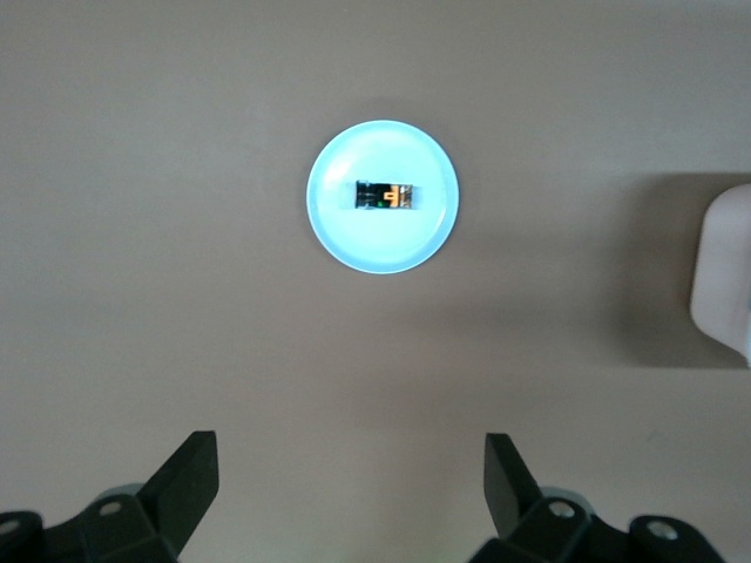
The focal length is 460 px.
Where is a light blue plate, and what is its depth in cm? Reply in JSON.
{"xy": [377, 241], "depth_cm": 58.1}
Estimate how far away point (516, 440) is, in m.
0.639
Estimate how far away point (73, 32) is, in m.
0.543
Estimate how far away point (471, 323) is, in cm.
60.6
